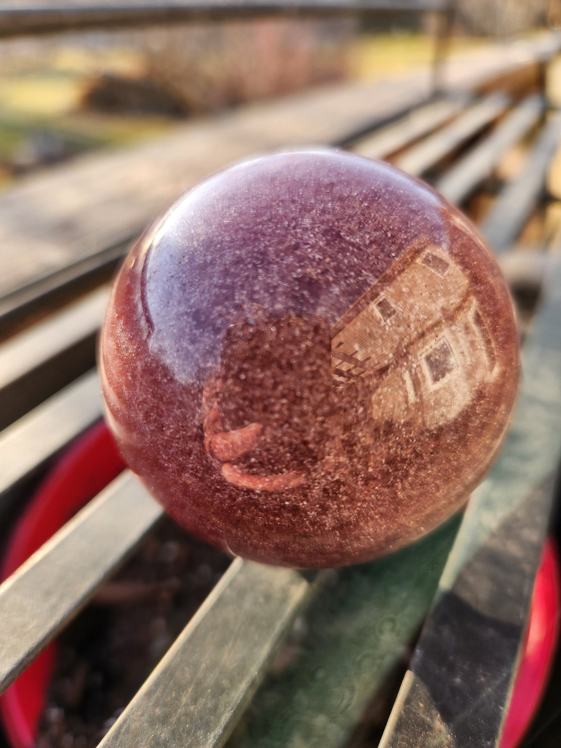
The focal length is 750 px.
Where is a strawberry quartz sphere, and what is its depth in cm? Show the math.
Location: (310, 359)
Edges: (139, 476), (480, 239)
Apparent size = √((480 − 139)² + (476 − 239)²) = 415 px
Real size ≈ 6.4 cm
Distance = focal length × real size ÷ apparent size = 750 × 6.4 ÷ 415 = 11.6 cm
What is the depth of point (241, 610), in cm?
13.2
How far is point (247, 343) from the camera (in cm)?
11.1
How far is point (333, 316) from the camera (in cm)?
11.1
